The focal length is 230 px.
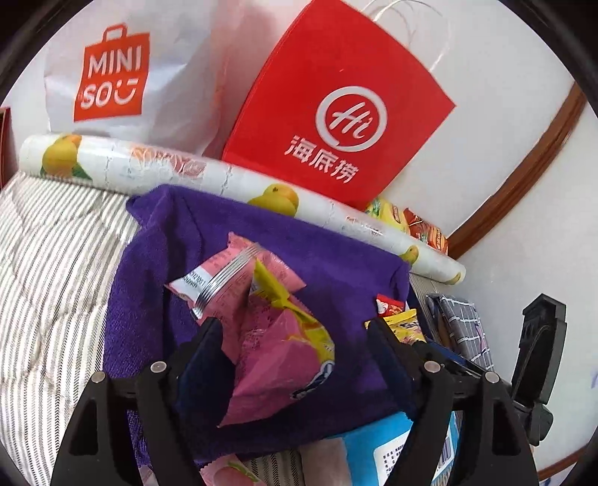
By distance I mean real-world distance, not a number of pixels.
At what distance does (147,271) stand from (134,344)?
0.164ft

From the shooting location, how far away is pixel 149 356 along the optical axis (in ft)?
0.335

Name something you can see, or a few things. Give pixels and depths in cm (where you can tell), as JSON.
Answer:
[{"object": "fruit-print roll", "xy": [224, 178], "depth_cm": 20.1}, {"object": "red paper bag", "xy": [336, 120], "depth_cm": 22.0}, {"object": "pink packet", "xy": [228, 272], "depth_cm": 14.9}, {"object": "white Miniso bag", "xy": [119, 79]}, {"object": "purple towel", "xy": [336, 262], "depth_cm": 28.3}]

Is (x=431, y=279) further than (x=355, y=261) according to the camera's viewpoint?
Yes

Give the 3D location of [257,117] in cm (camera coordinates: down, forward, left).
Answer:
(-15.3, 21.1, 4.1)

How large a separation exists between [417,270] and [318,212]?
261mm

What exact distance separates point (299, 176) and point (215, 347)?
0.774 ft

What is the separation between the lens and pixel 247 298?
145 millimetres

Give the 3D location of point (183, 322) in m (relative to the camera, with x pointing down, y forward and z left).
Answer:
(0.045, 0.149, 0.081)

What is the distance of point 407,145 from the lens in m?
0.251

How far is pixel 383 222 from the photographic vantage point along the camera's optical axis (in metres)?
0.315

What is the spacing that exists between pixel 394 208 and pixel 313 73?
31.8cm

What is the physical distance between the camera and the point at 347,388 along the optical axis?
18.5 centimetres

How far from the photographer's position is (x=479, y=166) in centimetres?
40.7

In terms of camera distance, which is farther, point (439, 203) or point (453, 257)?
point (453, 257)

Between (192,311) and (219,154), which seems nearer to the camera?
(192,311)

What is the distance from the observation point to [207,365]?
86 mm

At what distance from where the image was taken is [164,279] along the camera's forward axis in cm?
14.3
